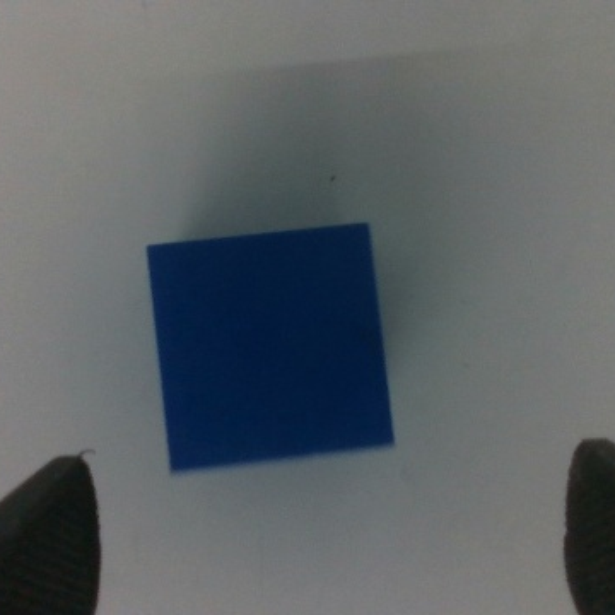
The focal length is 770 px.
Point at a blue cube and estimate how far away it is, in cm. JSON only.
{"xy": [265, 298], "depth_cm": 17.4}
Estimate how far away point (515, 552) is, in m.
0.23
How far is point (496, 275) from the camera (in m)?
0.23
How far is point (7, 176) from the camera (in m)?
0.22
